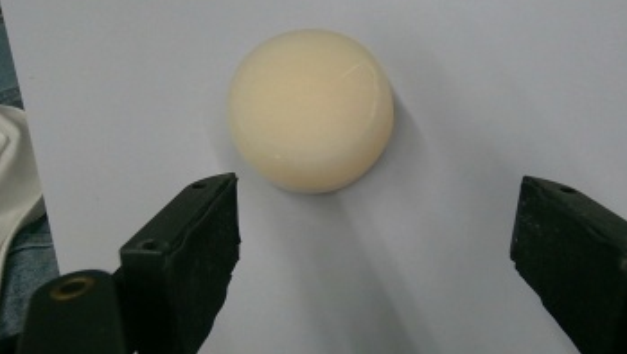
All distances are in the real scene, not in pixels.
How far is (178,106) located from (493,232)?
0.152m

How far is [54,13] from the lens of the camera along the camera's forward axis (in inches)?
8.64

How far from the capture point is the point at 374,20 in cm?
19.5

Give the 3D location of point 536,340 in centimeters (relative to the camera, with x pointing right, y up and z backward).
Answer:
(8.2, -6.0, -13.9)

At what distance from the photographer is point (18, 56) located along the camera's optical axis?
21.1cm

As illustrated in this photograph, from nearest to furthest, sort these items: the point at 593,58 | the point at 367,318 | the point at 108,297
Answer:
the point at 108,297 < the point at 367,318 < the point at 593,58

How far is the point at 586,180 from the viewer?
156 mm

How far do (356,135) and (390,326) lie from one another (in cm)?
7.3

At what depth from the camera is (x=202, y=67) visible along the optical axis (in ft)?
0.645

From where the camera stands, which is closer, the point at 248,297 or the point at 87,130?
the point at 248,297

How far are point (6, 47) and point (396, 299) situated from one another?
1.298 feet

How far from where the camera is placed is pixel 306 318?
0.152m

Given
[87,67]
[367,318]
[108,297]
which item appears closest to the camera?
[108,297]

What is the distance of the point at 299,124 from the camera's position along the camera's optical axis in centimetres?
14.1

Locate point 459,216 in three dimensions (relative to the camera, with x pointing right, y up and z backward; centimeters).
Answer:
(6.0, -1.6, -15.8)

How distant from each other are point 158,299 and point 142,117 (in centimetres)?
14.5

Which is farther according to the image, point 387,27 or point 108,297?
point 387,27

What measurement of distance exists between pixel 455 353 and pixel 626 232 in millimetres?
95

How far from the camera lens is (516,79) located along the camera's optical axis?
17.5 centimetres

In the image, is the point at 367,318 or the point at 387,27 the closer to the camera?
the point at 367,318

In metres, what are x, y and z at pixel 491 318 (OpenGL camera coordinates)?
(0.067, -0.053, -0.144)

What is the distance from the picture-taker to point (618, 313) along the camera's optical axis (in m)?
0.061

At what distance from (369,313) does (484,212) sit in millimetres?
62
